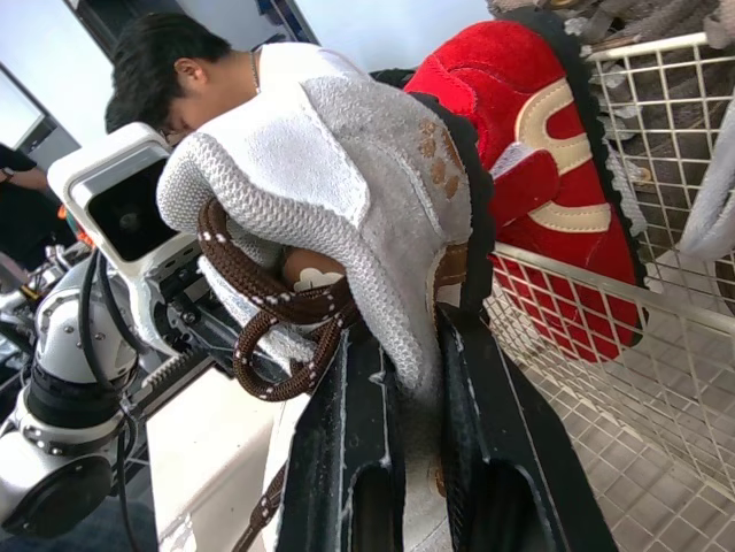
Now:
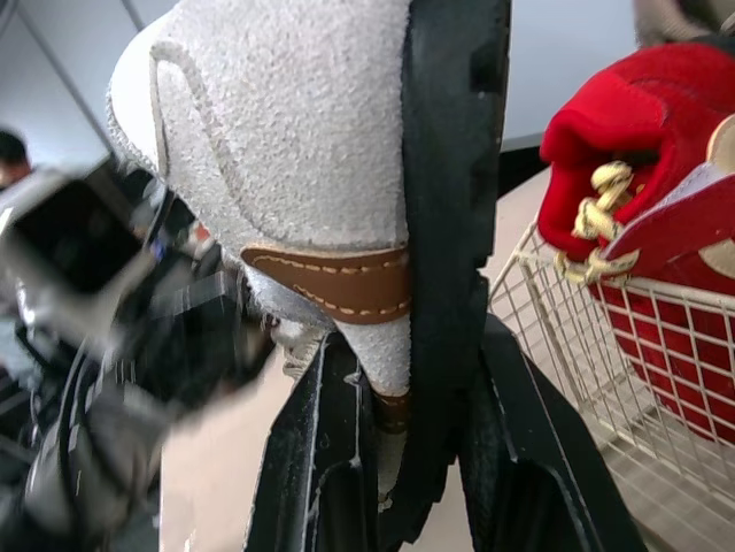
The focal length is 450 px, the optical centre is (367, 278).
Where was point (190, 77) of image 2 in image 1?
moved
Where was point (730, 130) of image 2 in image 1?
[535, 109]
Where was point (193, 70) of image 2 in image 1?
moved
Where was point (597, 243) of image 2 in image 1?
hidden
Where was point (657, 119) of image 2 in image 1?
[470, 106]
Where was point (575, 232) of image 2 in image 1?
hidden
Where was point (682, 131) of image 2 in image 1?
[492, 115]
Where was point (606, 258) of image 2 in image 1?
hidden
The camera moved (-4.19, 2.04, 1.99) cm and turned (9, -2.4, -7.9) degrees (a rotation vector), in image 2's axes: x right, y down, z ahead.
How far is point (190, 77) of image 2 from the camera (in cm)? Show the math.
Same point in image 1: it moved, so can't triangulate
Depth by eye ≈ 5.8 cm
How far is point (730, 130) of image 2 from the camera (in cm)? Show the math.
Same point in image 1: (535, 109)
Lens distortion: too large to triangulate
Depth by eye ≈ 13.3 cm
